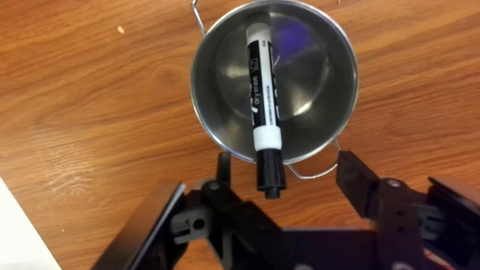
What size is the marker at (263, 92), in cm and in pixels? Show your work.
Real size ≈ 12.2 cm
Edge pixels: (258, 22), (273, 198)
Size in pixels = √((273 - 258)² + (198 - 22)²) = 177 px
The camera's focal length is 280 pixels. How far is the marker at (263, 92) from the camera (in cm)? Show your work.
Depth = focal length × real size / size in pixels = 280 × 12.2 / 177 = 19.3 cm
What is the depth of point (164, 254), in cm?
8.4
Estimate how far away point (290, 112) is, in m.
0.235
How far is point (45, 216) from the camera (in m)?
0.309
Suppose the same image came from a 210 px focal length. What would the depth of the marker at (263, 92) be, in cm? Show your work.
Depth = focal length × real size / size in pixels = 210 × 12.2 / 177 = 14.5 cm
